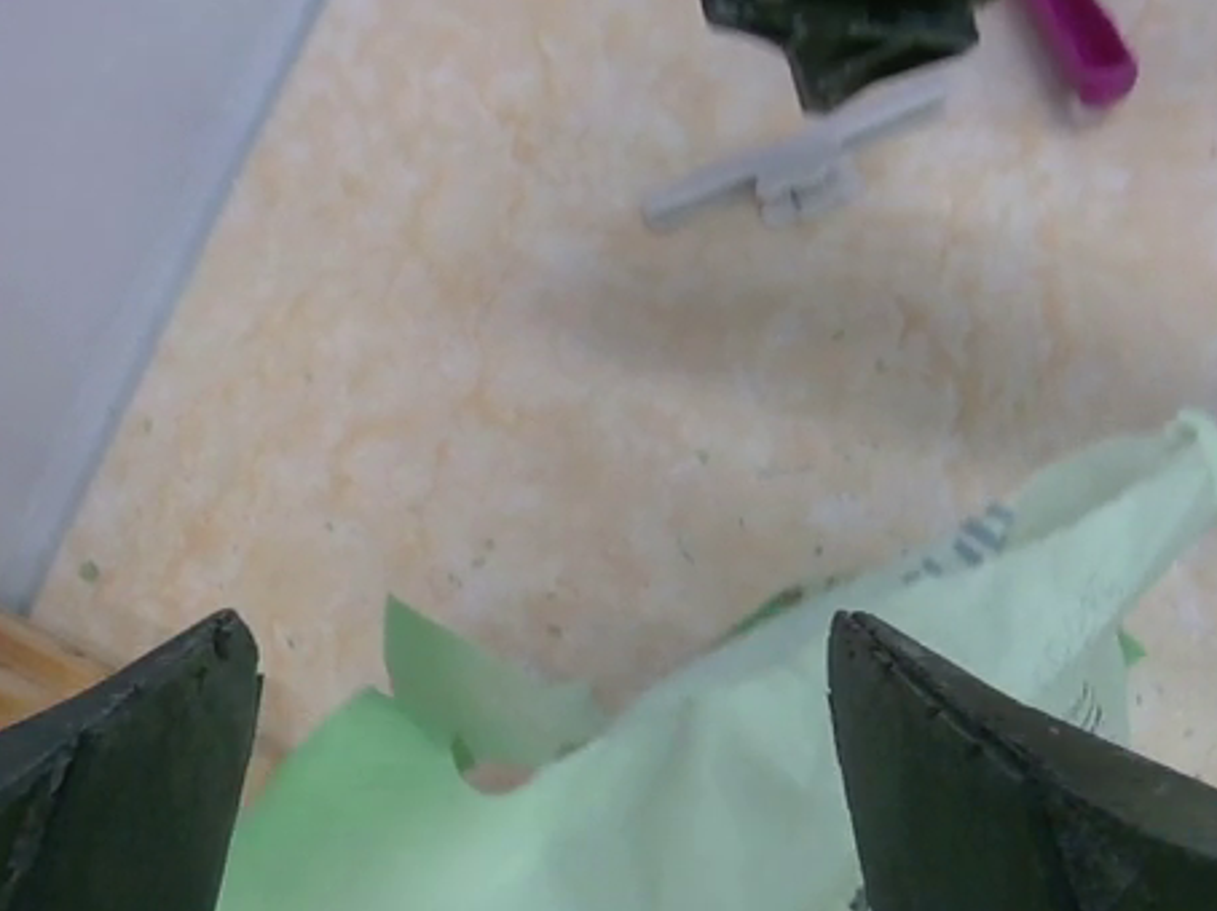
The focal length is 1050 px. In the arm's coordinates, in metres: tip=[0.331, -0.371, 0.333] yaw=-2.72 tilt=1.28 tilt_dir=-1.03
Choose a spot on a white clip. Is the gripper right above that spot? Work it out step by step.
White clip: at (800, 178)
Spot straight below the gripper: (838, 826)
Gap right in the picture ≈ 0.014 m (as if seen from straight overhead; perspective puts the point's pixel left of the landing spot)
Gap up in the picture ≈ 0.291 m
Picture right, in the arm's axes = (cos(yaw), sin(yaw)) = (cos(-2.72), sin(-2.72)) = (-0.912, -0.409)
Picture up, in the arm's axes = (-sin(yaw), cos(yaw)) = (0.409, -0.912)
Move = gap right × picture right + gap up × picture up = 0.014 × (-0.912, -0.409) + 0.291 × (0.409, -0.912) = (0.106, -0.271) m
Goal = tip + move = (0.331, -0.371) + (0.106, -0.271) = (0.437, -0.642) m
Length of the move = √(0.106² + (-0.271)²) = 0.291 m
Lined up (within 0.02 m)? 0.291 ≥ 0.02, so no
